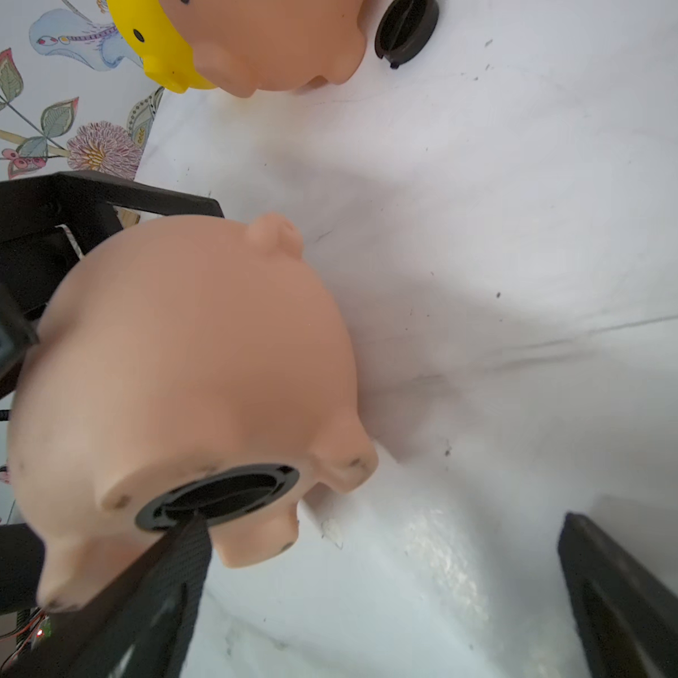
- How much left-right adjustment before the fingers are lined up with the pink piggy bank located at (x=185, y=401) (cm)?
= left: 4.6
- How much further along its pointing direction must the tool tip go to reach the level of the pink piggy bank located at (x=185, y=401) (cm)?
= 0.8
